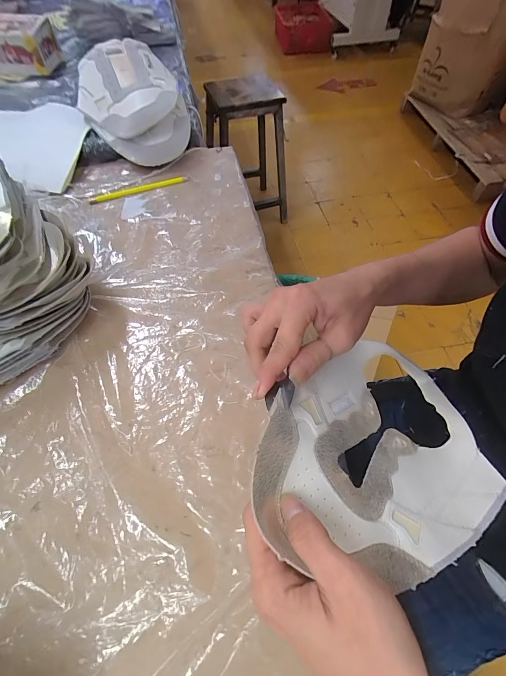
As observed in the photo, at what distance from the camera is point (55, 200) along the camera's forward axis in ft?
1.781

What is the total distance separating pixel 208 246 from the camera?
1.546 ft

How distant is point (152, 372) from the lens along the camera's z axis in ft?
1.172

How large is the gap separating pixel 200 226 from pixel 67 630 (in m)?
0.480

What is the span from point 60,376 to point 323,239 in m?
1.441

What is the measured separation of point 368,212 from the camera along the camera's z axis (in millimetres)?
1679

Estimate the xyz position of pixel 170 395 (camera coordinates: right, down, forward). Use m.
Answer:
(-0.089, 0.064, 0.341)

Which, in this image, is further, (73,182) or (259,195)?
(259,195)

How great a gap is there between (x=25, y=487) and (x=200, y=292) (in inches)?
10.93

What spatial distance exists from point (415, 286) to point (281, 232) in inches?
56.37

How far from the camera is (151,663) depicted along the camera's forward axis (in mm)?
210

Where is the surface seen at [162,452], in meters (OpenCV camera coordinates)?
(-0.089, 0.114, 0.304)

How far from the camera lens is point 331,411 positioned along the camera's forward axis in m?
0.249

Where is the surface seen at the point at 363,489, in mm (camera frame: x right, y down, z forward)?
(77, 107, 217)

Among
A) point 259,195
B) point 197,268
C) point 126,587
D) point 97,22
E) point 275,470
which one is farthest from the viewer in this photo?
point 259,195

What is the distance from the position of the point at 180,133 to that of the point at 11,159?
1.020 feet

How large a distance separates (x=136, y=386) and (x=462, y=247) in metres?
0.371

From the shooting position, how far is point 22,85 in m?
0.770

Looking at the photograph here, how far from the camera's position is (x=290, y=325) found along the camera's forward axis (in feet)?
0.762

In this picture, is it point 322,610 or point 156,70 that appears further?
point 156,70

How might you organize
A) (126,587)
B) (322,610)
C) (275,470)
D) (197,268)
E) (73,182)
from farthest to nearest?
(73,182), (197,268), (126,587), (275,470), (322,610)

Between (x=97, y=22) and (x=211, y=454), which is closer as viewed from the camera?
(x=211, y=454)

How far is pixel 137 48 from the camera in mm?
612
